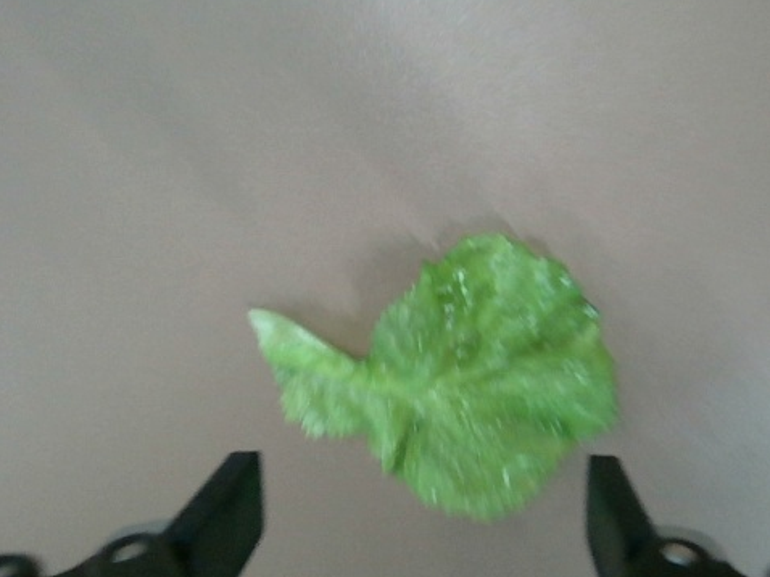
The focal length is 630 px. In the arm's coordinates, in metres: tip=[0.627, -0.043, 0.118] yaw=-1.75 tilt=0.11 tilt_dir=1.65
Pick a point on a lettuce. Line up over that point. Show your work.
Lettuce: pixel (484, 374)
Where the gripper would land: (468, 364)
Error right in the picture ≈ 0.008 m
Error up in the picture ≈ -0.005 m
Picture right, in the arm's axes = (cos(yaw), sin(yaw)) = (cos(-1.75), sin(-1.75)) = (-0.178, -0.984)
Picture up, in the arm's axes = (-sin(yaw), cos(yaw)) = (0.984, -0.178)
Move = error right * picture right + error up * picture up = 0.008 * (-0.178, -0.984) + (-0.005) * (0.984, -0.178) = (-0.006, -0.007) m
New position = tip + move = (0.627, -0.043) + (-0.006, -0.007) = (0.621, -0.050) m
Distance to move = sqrt((-0.006)^2 + (-0.007)^2) = 0.009 m
Lined up already (within 0.02 m)? 0.009 < 0.02, so yes
